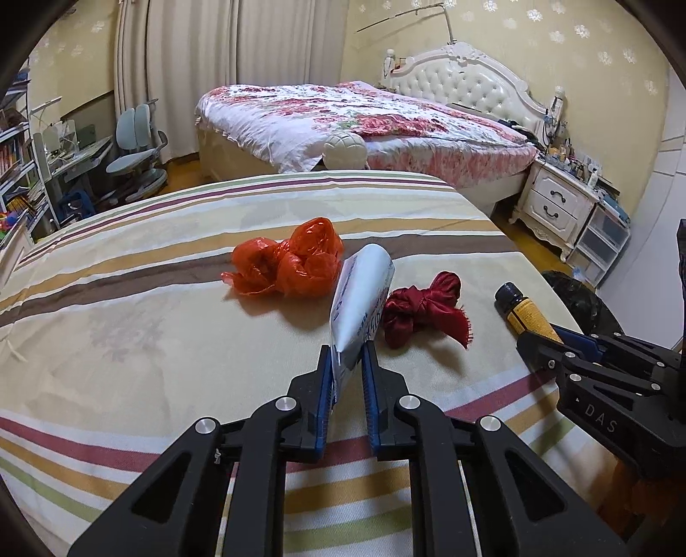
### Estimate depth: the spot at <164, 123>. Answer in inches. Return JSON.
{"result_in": 64.5}

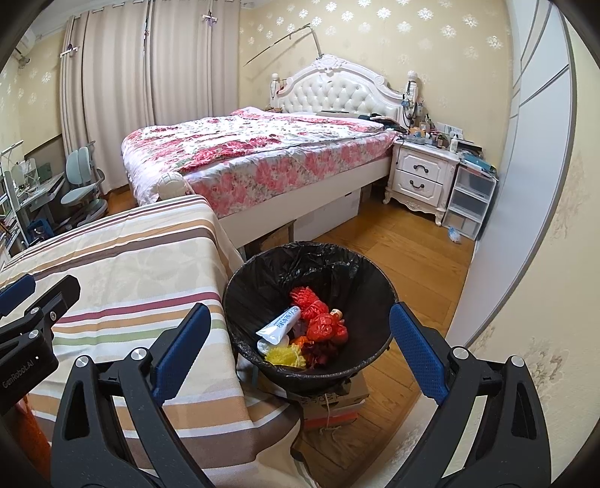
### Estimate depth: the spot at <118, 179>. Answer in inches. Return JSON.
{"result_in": 82.4}

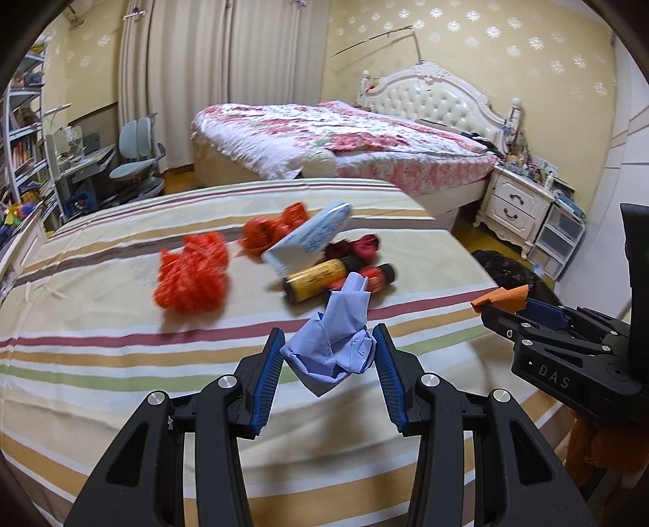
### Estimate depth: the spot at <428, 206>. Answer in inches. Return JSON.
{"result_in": 44.5}

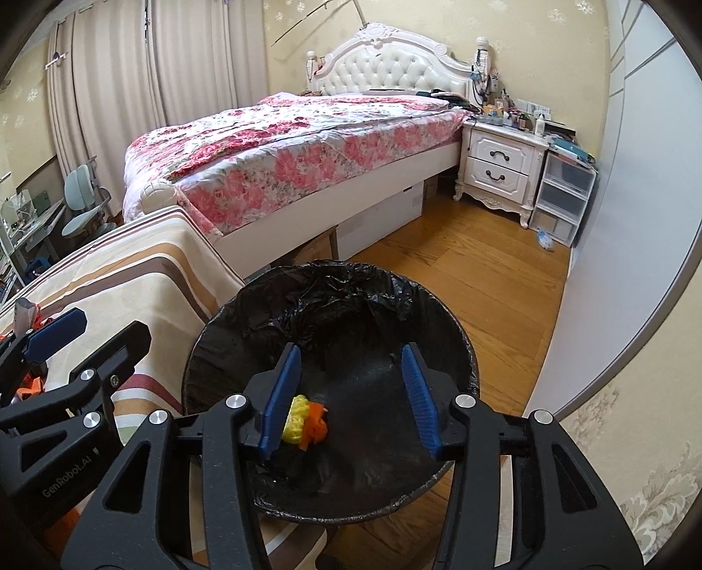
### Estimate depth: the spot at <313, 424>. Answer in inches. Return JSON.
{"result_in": 10.4}

